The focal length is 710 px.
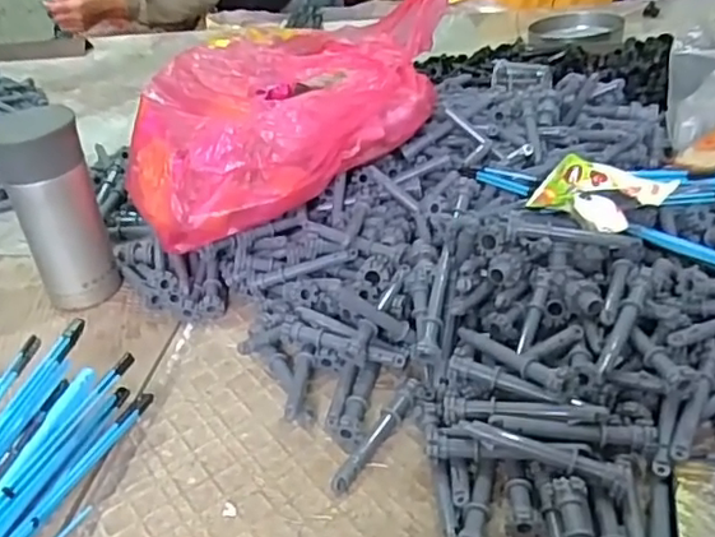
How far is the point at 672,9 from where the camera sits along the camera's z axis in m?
1.098

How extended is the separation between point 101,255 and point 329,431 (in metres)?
0.284

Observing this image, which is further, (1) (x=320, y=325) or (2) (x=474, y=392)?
(1) (x=320, y=325)

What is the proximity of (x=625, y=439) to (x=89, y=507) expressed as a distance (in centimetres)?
33.6

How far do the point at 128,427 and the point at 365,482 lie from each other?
0.176 metres

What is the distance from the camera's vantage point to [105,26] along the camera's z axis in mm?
1523

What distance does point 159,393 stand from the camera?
533 mm

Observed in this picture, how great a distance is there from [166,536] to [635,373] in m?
0.311

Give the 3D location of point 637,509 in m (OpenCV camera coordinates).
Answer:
(0.157, 0.135, 0.406)

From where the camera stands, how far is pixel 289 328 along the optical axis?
537 millimetres

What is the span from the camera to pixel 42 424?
0.453m

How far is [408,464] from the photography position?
457 mm

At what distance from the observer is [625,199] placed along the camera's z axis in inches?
21.49

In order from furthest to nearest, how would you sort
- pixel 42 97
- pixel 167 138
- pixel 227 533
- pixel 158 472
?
pixel 42 97 → pixel 167 138 → pixel 158 472 → pixel 227 533

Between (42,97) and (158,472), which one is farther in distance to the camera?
(42,97)

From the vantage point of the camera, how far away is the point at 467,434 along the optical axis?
1.413 ft

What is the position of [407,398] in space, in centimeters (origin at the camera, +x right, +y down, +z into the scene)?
(3.4, 9.0, 49.1)

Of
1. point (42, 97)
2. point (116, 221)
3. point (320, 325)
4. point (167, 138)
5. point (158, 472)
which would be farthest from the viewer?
point (42, 97)

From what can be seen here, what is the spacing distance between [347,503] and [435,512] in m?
0.054

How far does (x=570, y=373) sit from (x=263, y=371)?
0.751ft

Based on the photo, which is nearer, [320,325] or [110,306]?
[320,325]

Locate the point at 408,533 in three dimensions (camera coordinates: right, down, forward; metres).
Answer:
(0.029, 0.155, 0.415)

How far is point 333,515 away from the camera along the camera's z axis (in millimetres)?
430
